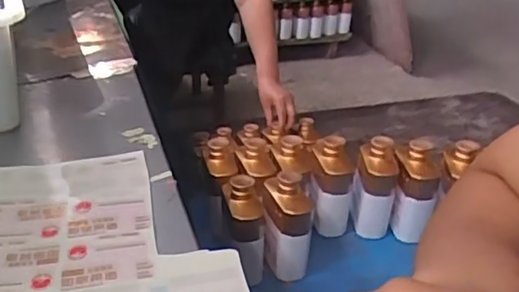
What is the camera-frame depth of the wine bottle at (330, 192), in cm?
104.7
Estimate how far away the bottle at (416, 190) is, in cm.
101.7
